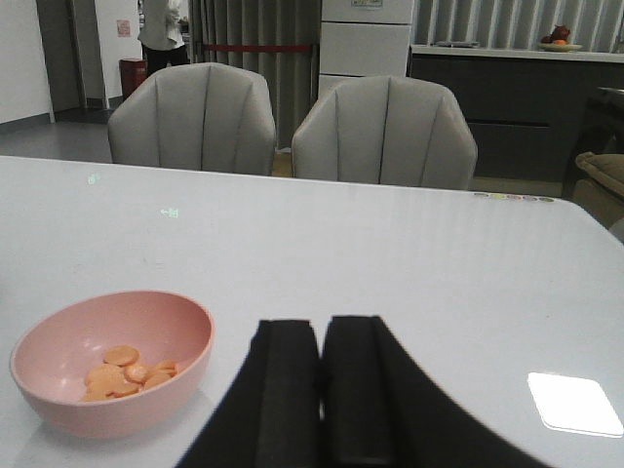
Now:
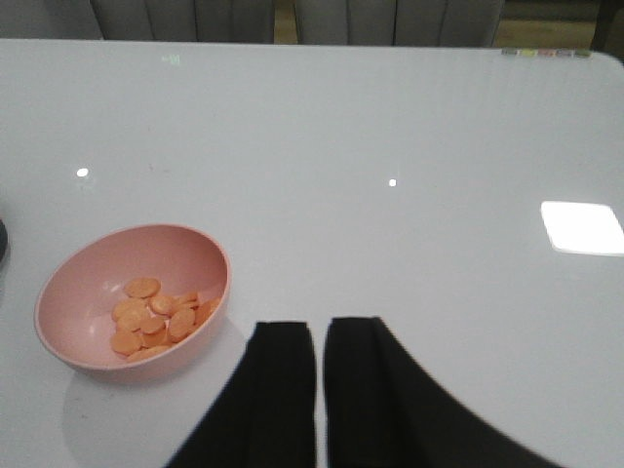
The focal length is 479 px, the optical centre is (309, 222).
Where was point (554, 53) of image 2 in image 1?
[521, 197]
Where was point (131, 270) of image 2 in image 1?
[112, 335]
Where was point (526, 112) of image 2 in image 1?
[497, 238]
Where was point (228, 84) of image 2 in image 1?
[226, 201]
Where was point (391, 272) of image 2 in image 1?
hidden
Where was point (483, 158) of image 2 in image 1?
[460, 270]
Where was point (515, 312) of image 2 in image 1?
[497, 400]
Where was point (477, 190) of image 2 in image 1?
[455, 295]
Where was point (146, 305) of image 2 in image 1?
[121, 372]
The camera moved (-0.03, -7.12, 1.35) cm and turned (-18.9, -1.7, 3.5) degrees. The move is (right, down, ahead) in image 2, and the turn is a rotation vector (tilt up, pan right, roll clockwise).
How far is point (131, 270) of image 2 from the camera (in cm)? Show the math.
In image 1: (112, 335)
Lens distortion: small
Without the rotation = (112, 335) rotated by (18.9, 1.7, -3.5) degrees = (136, 185)
Disparity in y = 185 - 270 = -85 px
Pixels from centre = 185 - 222 = -37 px
Depth = (focal length · move down - pixels from centre · move ahead) / disparity = (479 · (-7.12) - (-37) · 1.35) / (-85) = (-3410.48 - (-49.95)) / (-85) = -3360.53 / (-85) = 39.5 cm
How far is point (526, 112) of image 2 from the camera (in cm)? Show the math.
In image 1: (497, 238)
Lens distortion: small
Without the rotation = (497, 238) rotated by (18.9, 1.7, -3.5) degrees = (519, 62)
Disparity in y = 62 - 112 = -50 px
Pixels from centre = 62 - 222 = -160 px
Depth = (focal length · move down - pixels from centre · move ahead) / disparity = (479 · (-7.12) - (-160) · 1.35) / (-50) = (-3410.48 - (-216)) / (-50) = -3194.48 / (-50) = 63.9 cm
